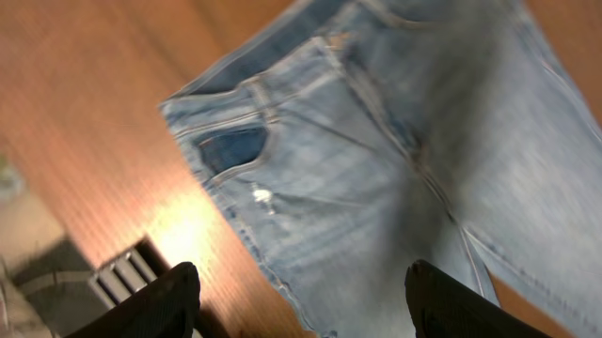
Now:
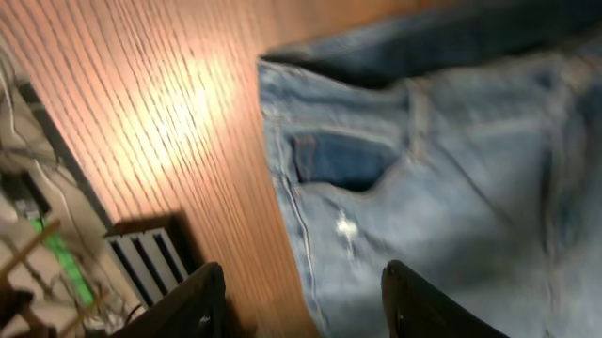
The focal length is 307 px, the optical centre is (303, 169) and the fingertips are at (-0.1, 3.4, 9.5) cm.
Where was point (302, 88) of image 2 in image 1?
[188, 107]
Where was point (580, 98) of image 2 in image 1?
[346, 52]
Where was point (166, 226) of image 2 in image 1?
[134, 247]
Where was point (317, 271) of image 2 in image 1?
[257, 239]
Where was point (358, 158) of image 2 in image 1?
[246, 143]
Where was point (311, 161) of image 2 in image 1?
[217, 155]
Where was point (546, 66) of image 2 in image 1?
[315, 45]
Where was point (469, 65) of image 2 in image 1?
[276, 60]
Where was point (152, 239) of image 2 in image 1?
[127, 262]
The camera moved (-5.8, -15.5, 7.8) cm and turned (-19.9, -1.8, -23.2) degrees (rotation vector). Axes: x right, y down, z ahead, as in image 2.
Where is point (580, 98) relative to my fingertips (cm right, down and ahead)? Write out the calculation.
Same point in image 1: (346, 52)
Lens distortion: small
Corrected for the turn = (346, 52) rotated by (19.9, 1.8, 23.2) degrees = (443, -56)
Disparity in y = -56 - 98 = -154 px
Pixels from centre = -56 - 169 = -225 px
Depth = (focal length * move down - pixels from centre * move ahead) / disparity = (307 * (-15.5) - (-225) * 7.8) / (-154) = (-4758.5 - (-1755)) / (-154) = -3003.5 / (-154) = 19.5 cm
Right of the camera ~ 17.9 cm
Down from the camera ~ -4.6 cm
Offset = (right, down, depth) - fingertips = (17.9, -4.6, 19.5) - (-0.1, 3.4, 9.5) = (18.0, -8.0, 10.0) cm
Is that point where the fingertips would close? no
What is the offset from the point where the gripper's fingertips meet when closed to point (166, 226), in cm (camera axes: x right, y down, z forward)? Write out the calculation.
Same point in image 1: (134, 247)
Lens distortion: small
Corrected for the turn = (134, 247) rotated by (19.9, 1.8, 23.2) degrees = (149, 71)
Disparity in y = 71 - 226 = -155 px
Pixels from centre = 71 - 169 = -98 px
Depth = (focal length * move down - pixels from centre * move ahead) / disparity = (307 * (-15.5) - (-98) * 7.8) / (-155) = (-4758.5 - (-764.4)) / (-155) = -3994.1 / (-155) = 25.8 cm
Right of the camera ~ -11.7 cm
Down from the camera ~ 4.8 cm
Offset = (right, down, depth) - fingertips = (-11.7, 4.8, 25.8) - (-0.1, 3.4, 9.5) = (-11.6, 1.4, 16.3) cm
Is that point where the fingertips would close? no
